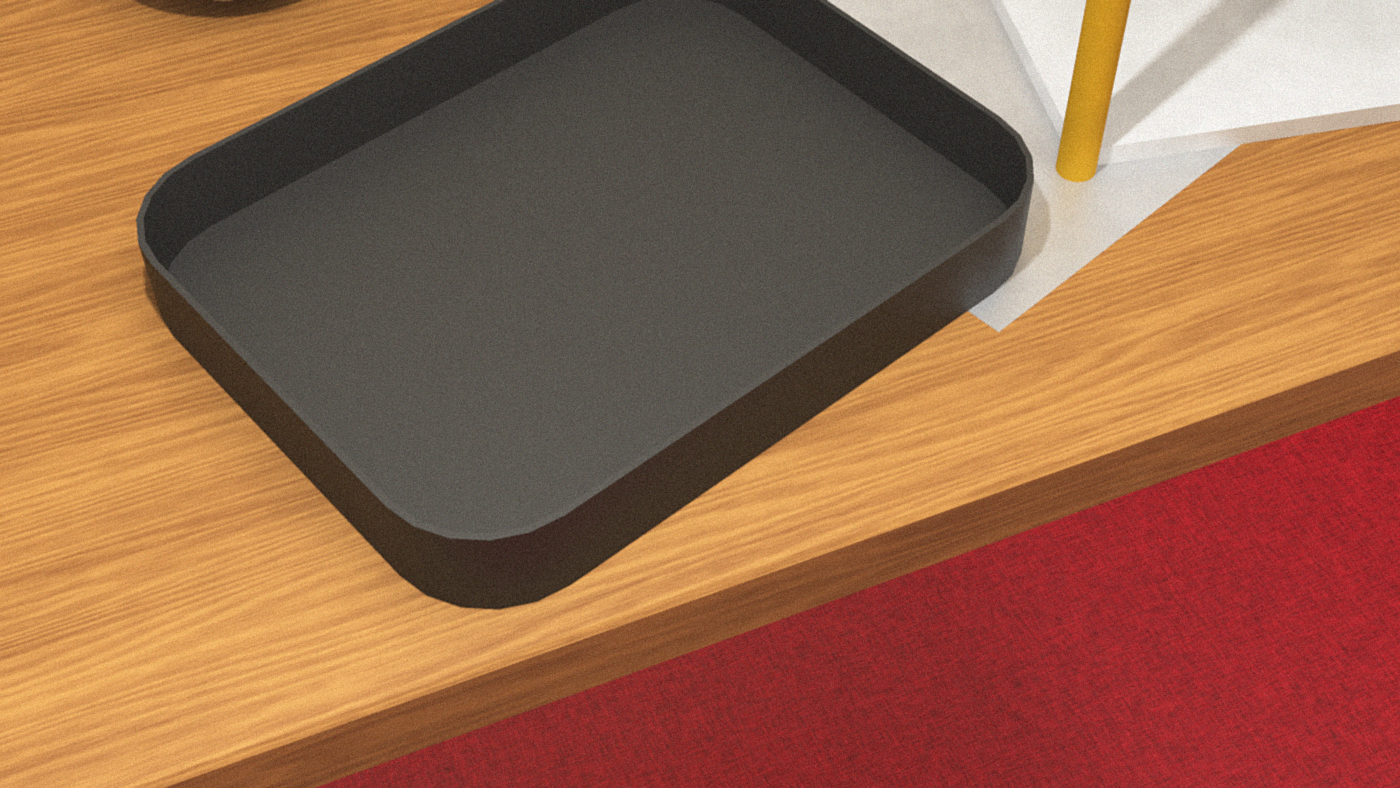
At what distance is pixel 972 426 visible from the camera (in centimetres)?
58.1

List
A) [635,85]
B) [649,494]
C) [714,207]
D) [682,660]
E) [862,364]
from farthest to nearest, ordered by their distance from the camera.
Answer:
[682,660] → [635,85] → [714,207] → [862,364] → [649,494]

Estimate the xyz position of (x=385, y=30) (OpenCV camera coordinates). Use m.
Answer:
(-0.116, -0.134, 0.707)

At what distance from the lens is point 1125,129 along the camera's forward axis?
2.156 feet

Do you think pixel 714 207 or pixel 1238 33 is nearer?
pixel 714 207

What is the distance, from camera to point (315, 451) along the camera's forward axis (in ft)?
1.792

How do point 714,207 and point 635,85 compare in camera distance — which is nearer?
point 714,207

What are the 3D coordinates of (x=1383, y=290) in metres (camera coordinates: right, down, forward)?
(0.220, -0.033, 0.618)

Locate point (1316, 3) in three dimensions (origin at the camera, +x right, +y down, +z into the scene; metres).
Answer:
(0.226, -0.143, 0.703)

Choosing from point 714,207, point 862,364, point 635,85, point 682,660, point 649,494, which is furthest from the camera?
point 682,660

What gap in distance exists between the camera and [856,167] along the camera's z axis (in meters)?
0.652

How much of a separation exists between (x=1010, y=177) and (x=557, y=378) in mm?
165

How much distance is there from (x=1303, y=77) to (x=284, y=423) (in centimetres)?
37.3

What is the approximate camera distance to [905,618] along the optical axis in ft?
5.408

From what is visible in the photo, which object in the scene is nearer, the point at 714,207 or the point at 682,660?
the point at 714,207

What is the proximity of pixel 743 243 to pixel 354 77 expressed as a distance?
0.141 m

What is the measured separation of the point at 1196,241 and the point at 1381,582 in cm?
114.5

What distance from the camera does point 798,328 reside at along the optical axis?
1.979 feet

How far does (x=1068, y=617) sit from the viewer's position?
1649 millimetres

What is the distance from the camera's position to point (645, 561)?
0.548 metres

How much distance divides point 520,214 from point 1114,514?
3.869ft

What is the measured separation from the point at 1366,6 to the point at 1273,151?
0.275 ft

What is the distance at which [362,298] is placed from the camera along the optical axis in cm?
61.2
